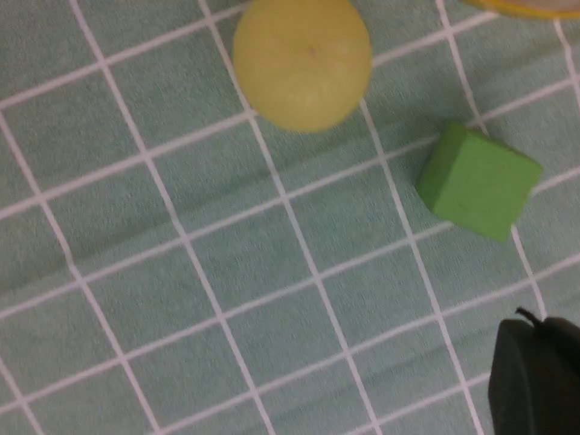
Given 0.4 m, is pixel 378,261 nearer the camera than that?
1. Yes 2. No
1. Yes
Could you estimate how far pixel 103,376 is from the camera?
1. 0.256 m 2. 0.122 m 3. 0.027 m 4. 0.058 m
1. 0.256 m
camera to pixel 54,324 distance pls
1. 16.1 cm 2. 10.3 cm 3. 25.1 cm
3. 25.1 cm
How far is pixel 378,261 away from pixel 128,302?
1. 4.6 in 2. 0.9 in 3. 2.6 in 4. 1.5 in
1. 4.6 in
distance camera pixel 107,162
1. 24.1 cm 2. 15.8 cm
1. 24.1 cm
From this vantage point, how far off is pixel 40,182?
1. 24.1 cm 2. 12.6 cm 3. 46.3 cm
1. 24.1 cm
